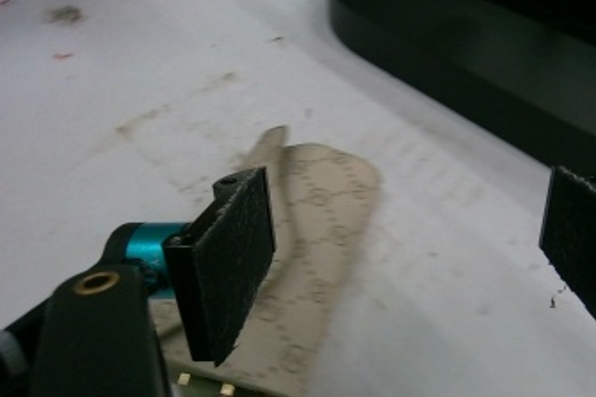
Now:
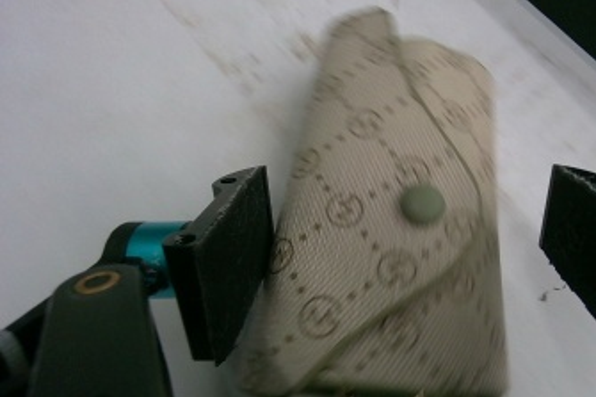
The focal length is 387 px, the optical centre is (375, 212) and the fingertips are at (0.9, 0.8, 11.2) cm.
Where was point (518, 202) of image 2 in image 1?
[406, 245]
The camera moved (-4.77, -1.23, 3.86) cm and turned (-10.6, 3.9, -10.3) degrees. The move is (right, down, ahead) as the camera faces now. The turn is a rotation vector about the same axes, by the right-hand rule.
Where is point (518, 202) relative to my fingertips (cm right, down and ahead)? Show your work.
Match in image 1: (406, 245)
Lens distortion: small
Without the rotation = (406, 245) rotated by (10.6, -3.9, 10.3) degrees = (380, 176)
Parallax in x = 380 - 518 = -138 px
Pixels from centre = 380 - 375 = 5 px
Depth = (focal length * move right - pixels from centre * move ahead) / parallax = (387 * (-4.77) - 5 * 3.86) / (-138) = (-1845.99 - 19.3) / (-138) = -1865.29 / (-138) = 13.5 cm
Right of the camera = (x - centre x) * depth / focal length = (518 - 375) * 13.5 / 387 = 5.0 cm
Down from the camera = (y - centre y) * depth / focal length = (202 - 212) * 13.5 / 387 = -0.3 cm
Offset = (right, down, depth) - fingertips = (5.0, -0.3, 13.5) - (0.9, 0.8, 11.2) = (4.1, -1.1, 2.3) cm
Between the fingers? no
